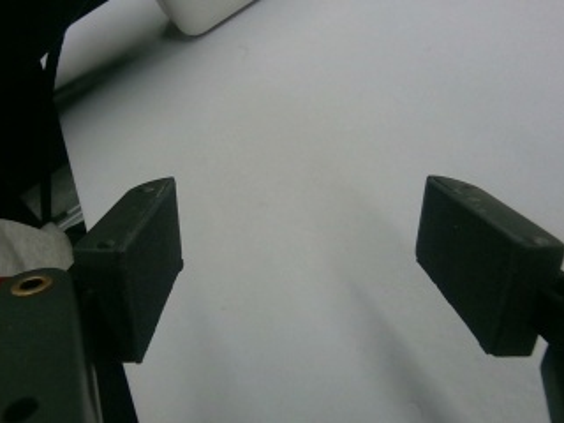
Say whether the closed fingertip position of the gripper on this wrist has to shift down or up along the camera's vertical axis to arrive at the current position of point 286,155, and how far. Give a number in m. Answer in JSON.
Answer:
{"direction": "up", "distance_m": 0.040}

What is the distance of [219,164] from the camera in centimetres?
24.7

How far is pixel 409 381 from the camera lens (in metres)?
0.144

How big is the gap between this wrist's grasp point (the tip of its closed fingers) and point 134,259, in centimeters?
5.1

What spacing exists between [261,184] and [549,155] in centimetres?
14.3

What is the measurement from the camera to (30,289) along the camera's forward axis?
6.9 centimetres

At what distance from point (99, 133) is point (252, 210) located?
0.184 meters

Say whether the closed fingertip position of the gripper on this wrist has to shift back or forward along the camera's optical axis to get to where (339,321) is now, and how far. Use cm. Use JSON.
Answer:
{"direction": "forward", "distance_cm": 5.2}

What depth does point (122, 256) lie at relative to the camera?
70 millimetres

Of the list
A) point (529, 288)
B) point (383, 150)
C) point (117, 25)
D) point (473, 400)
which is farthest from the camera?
point (117, 25)

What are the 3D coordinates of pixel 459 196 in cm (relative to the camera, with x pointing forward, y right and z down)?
(9.1, 4.2, -0.4)

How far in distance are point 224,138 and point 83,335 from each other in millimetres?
212

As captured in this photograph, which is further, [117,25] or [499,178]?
[117,25]

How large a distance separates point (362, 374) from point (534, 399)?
5.7 cm

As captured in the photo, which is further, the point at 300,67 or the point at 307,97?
the point at 300,67

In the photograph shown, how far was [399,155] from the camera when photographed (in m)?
0.205

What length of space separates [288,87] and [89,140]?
0.177 meters

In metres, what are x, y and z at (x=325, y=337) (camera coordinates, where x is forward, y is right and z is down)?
(0.163, 0.018, 0.053)

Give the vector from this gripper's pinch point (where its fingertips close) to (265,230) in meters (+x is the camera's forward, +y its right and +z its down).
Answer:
(0.093, -0.015, 0.003)

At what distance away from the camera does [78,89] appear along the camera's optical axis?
378mm

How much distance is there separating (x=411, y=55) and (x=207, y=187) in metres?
0.155

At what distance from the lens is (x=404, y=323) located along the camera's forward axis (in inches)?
6.15

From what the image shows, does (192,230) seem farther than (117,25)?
No

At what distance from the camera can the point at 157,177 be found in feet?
0.856

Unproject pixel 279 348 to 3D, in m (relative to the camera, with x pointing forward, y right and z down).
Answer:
(0.167, -0.001, 0.059)

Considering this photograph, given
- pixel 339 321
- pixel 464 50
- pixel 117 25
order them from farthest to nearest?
1. pixel 117 25
2. pixel 464 50
3. pixel 339 321

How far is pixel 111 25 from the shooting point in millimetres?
435
